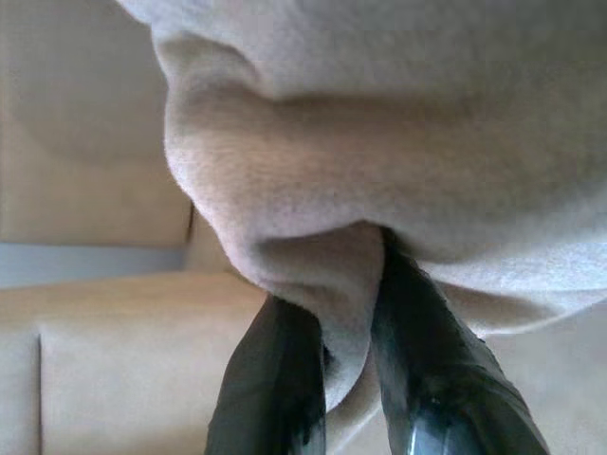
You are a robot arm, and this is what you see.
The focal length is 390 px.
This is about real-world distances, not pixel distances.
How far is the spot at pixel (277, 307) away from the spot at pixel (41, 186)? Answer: about 92.2 cm
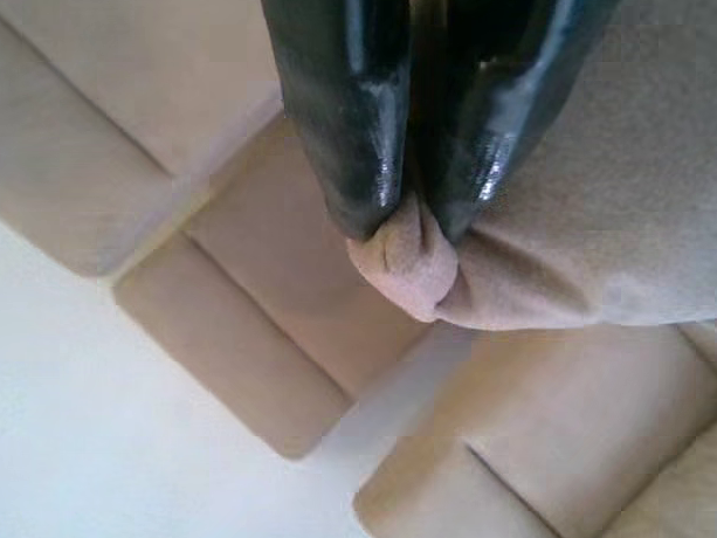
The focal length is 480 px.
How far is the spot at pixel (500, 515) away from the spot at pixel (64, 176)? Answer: about 104.9 cm
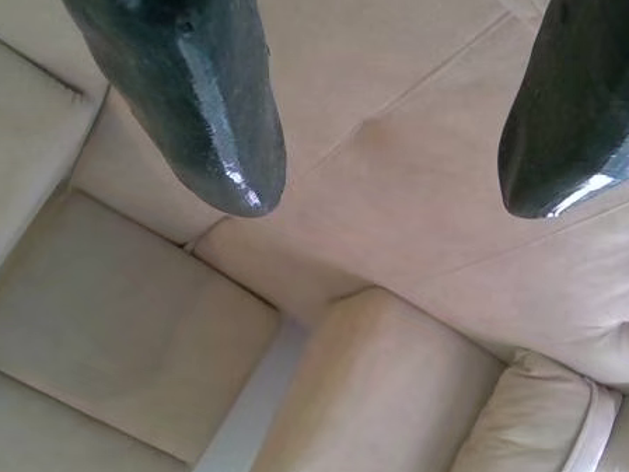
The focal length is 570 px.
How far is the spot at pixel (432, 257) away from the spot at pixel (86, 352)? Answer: about 65.1 cm
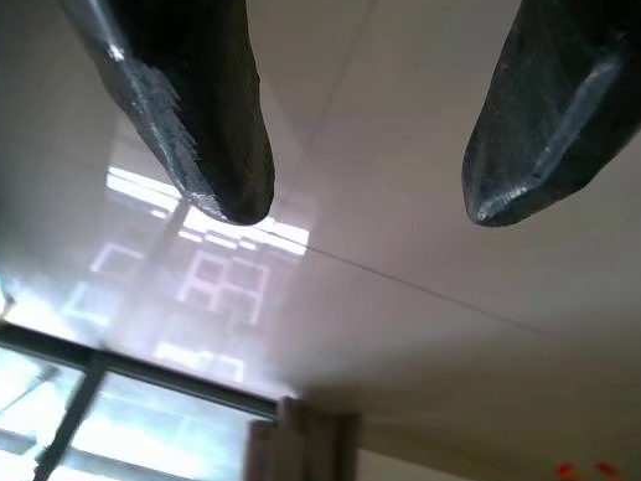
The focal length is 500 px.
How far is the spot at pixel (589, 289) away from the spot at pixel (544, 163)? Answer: about 95.3 cm
